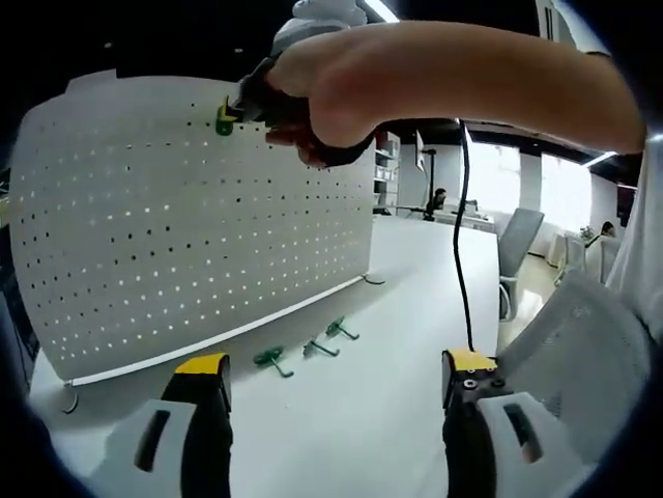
Input: How far from the camera would you say the white table at 394,311 is? No need to be exact.
Output: ~0.40 m
Input: From where this photo was taken, how far away is the green hook at 224,128? No need to be exact.
Output: ~0.23 m
Input: From the camera, how far is the office chair at 518,244? No need to be exact.
Output: ~0.83 m
Input: camera to the spot at pixel 514,202 longer than camera to the spot at pixel 262,166?
Output: Yes
Input: Compared with the spot at pixel 237,189, is the spot at pixel 506,193 closer to the camera?
Output: No
Input: Guess how far the spot at pixel 317,197 is from the lens. No need to be exact.
Output: ~0.39 m
Input: please estimate depth for the spot at pixel 410,427
No need to be exact.
Output: ~0.16 m
